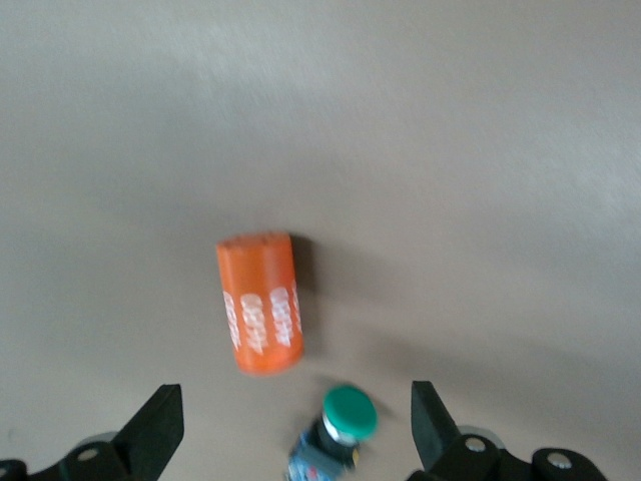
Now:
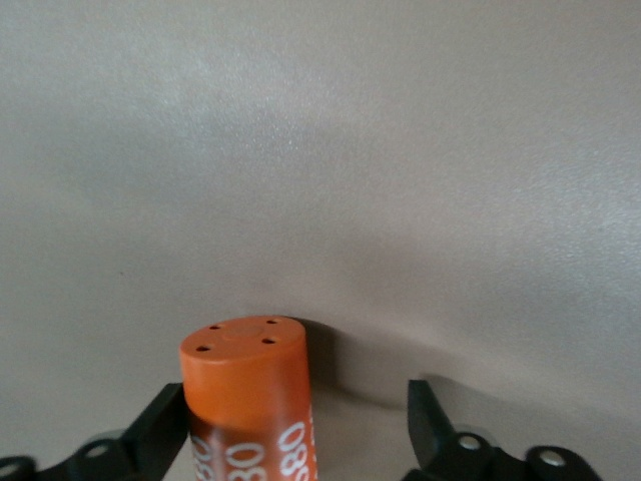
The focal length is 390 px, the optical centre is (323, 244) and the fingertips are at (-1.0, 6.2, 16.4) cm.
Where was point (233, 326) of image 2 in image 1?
[247, 235]
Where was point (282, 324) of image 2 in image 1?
[277, 234]
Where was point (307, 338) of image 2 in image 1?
[295, 243]
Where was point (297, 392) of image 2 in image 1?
[284, 271]
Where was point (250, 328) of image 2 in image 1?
[259, 234]
